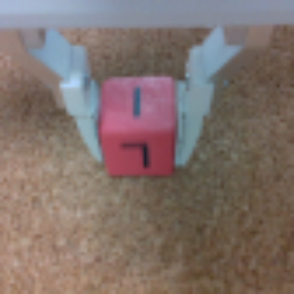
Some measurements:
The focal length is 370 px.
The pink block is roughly 3.4 cm across.
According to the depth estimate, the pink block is 16.8 cm from the camera.
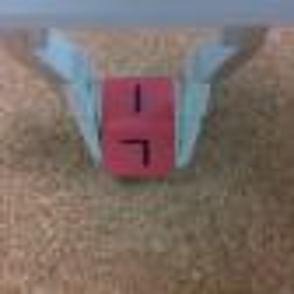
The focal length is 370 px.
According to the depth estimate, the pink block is 17.4 cm from the camera.
